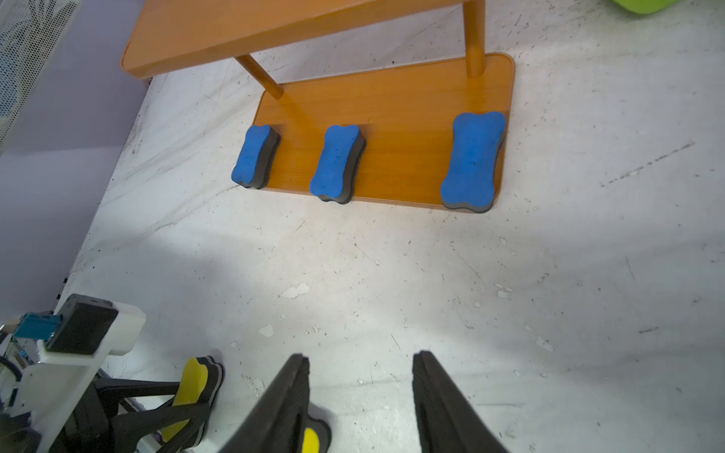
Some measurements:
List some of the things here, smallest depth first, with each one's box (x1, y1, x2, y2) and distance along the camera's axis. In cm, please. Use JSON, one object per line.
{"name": "blue sponge eraser", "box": [441, 112, 506, 213], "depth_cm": 18.6}
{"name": "blue sponge eraser", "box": [310, 125, 366, 204], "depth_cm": 23.8}
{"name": "blue sponge eraser", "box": [231, 125, 280, 189], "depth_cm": 28.8}

